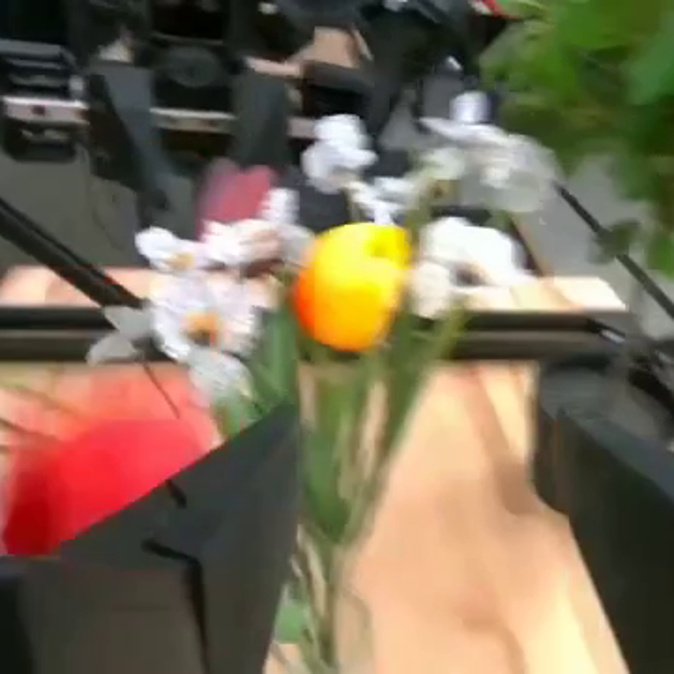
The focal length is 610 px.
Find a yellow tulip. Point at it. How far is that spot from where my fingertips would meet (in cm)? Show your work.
Where the fingertips would meet: pixel (446, 437), depth ≈ 10.9 cm
Yellow tulip: pixel (354, 281), depth ≈ 17.2 cm
Ahead = object depth - fingertip depth = 17.2 - 10.9 = 6.3 cm
Right of the fingertips ≈ -2.0 cm
Down from the fingertips ≈ -3.3 cm
Distance = sqrt(ahead^2 + right^2 + down^2) = sqrt(6.3^2 + (-2.0)^2 + (-3.3)^2) = 7.4 cm
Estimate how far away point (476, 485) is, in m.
0.519
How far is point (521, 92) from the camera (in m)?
0.332
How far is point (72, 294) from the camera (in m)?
0.682
